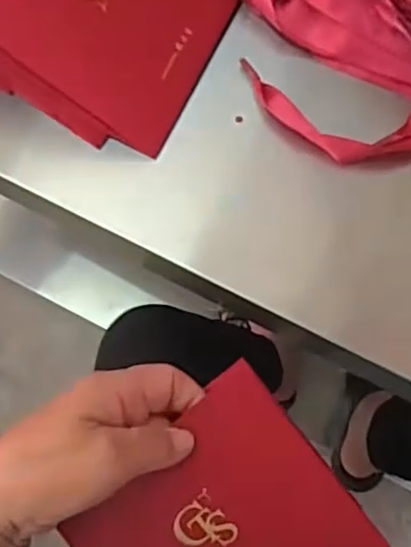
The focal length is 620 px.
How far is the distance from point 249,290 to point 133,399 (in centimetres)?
46.1

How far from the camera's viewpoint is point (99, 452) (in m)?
0.275

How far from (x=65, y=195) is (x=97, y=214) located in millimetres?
44

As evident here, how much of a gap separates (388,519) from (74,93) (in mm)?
956

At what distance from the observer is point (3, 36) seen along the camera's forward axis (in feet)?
1.135

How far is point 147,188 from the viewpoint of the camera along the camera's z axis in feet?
2.480

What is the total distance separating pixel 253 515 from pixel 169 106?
0.829ft

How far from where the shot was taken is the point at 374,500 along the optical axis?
3.530ft

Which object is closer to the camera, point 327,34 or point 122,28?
point 122,28

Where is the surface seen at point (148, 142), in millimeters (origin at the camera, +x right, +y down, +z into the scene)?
(-38, -84, 395)

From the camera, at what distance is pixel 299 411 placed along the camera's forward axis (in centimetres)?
94.9

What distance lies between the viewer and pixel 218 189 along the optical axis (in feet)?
2.457

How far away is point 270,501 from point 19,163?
52.9cm

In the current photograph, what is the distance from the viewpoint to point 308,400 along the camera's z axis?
94.2 cm

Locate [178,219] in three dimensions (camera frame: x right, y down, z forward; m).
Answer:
(-0.036, -0.067, 0.764)

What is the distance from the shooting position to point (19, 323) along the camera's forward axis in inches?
47.00

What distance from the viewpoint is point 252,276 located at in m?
0.747

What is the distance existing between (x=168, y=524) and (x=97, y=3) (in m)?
0.304

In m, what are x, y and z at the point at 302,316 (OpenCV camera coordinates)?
(0.110, 0.050, 0.722)
